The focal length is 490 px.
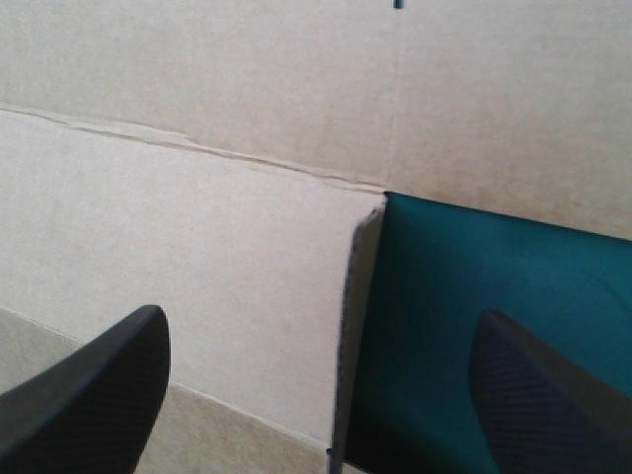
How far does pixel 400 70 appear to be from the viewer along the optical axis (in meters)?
0.158

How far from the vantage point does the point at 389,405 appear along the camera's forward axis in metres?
0.199

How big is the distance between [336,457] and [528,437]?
0.135 metres

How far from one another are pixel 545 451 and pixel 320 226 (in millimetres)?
114

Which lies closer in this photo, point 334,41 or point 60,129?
point 334,41

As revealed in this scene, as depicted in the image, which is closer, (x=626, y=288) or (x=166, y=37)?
(x=626, y=288)

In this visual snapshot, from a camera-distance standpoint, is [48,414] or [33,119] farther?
[33,119]

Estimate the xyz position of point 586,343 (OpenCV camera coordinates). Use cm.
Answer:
(8.8, 4.2, 15.9)

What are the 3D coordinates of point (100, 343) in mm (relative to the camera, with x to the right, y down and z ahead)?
(-42, 25, 97)

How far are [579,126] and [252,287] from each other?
137mm

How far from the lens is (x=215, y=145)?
201 mm

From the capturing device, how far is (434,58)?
0.499ft

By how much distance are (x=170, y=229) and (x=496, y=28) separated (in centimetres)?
15.7

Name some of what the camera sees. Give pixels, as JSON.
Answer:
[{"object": "box", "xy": [356, 259]}]

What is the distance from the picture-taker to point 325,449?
0.208 meters

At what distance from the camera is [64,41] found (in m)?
0.221

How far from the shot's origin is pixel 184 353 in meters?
0.243

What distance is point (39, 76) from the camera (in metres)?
0.235
